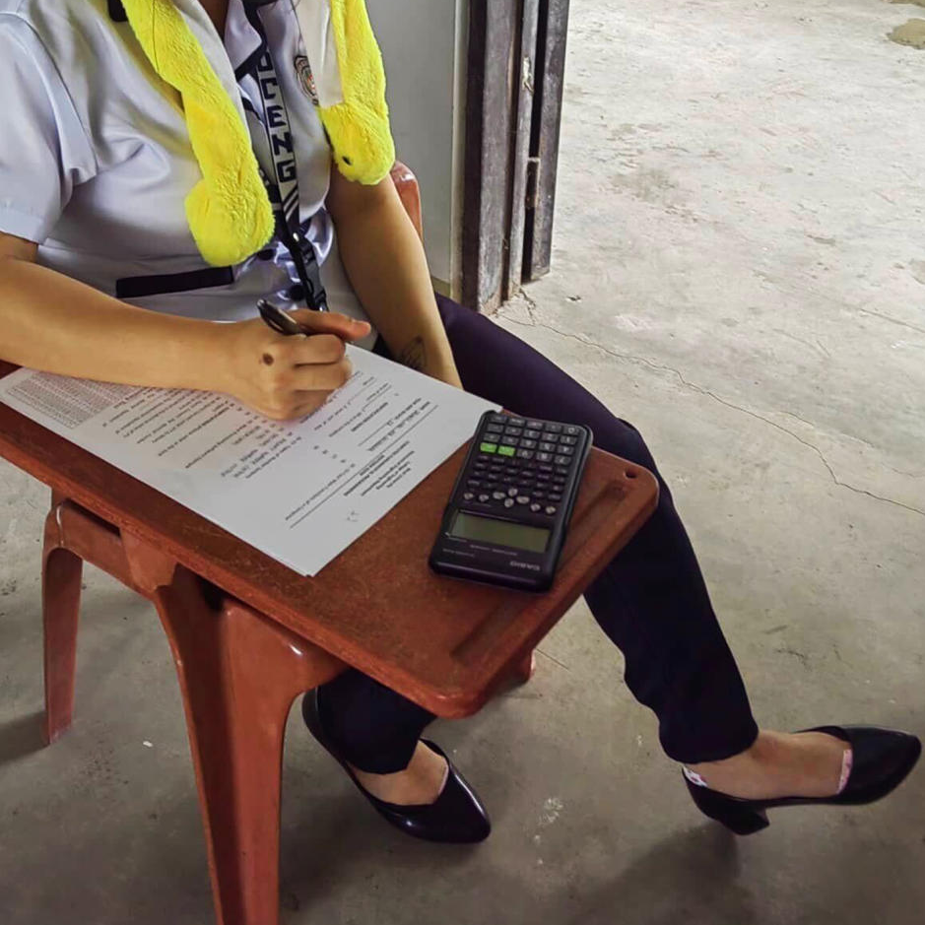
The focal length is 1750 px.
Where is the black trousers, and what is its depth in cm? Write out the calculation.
Location: (617, 599)
Edges: (440, 296), (682, 761)
Size in the image = √((682 − 440)² + (761 − 296)²) = 524 px
Physical size ≈ 44.9 cm
Depth = focal length × physical size ÷ size in the image = 1750 × 44.9 ÷ 524 = 150.0 cm
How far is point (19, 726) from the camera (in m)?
1.741
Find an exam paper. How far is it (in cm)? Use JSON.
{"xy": [268, 455], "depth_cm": 123.6}
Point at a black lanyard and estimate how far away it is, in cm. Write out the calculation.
Location: (283, 171)
Edges: (246, 5), (311, 308)
Size in the image = √((311 − 246)² + (308 − 5)²) = 310 px
Physical size ≈ 26.3 cm
Depth = focal length × physical size ÷ size in the image = 1750 × 26.3 ÷ 310 = 148.5 cm
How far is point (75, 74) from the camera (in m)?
1.339
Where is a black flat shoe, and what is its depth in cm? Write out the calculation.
Location: (860, 786)
Edges: (703, 814), (922, 746)
Size in the image = √((922 − 703)² + (814 − 746)²) = 229 px
Physical size ≈ 20.8 cm
Depth = focal length × physical size ÷ size in the image = 1750 × 20.8 ÷ 229 = 159.0 cm
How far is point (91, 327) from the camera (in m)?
1.287
